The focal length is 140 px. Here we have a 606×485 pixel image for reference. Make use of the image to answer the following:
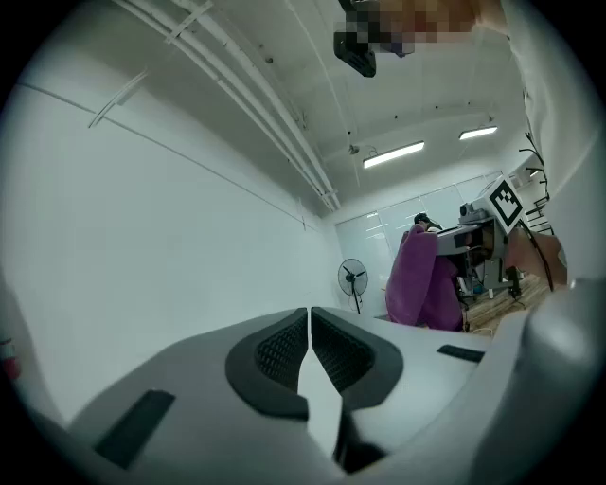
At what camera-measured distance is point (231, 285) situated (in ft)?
2.768

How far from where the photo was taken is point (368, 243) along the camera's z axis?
9.770ft

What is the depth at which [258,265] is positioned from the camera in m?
1.129

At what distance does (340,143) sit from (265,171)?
1758 mm

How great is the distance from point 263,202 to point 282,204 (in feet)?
1.306

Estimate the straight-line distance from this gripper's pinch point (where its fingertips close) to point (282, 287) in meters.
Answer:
1.304

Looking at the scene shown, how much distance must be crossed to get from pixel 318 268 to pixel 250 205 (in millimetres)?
1530

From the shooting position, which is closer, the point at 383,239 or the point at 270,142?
the point at 270,142

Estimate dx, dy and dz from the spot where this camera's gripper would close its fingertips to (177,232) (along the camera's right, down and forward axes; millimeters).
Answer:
(-671, -93, 498)

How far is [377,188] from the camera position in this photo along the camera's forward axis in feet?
9.823

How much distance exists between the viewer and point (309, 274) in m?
1.945

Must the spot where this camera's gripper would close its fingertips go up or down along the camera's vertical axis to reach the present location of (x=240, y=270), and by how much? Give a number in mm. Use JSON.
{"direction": "down", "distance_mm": 162}

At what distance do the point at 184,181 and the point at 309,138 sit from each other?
90.33 inches

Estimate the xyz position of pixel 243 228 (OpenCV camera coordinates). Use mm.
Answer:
(-476, -90, 1084)

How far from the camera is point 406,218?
2669mm

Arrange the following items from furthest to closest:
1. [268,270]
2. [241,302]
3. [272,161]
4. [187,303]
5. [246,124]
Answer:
1. [272,161]
2. [246,124]
3. [268,270]
4. [241,302]
5. [187,303]

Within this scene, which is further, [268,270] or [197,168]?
[268,270]

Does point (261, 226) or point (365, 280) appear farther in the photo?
point (365, 280)

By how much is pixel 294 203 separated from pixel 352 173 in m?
1.926

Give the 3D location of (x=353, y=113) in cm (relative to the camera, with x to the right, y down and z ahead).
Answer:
(81.6, -207.9, 181.0)

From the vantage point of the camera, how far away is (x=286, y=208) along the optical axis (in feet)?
6.158

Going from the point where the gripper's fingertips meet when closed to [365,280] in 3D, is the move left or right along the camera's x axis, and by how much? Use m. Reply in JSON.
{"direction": "right", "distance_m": 1.179}

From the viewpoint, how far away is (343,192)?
131.35 inches

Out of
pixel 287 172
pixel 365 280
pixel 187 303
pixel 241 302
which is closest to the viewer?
pixel 187 303

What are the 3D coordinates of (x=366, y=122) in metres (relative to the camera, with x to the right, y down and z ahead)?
(1.101, -2.050, 1.956)

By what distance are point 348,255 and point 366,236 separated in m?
0.584

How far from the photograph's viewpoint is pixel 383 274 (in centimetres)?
273.6
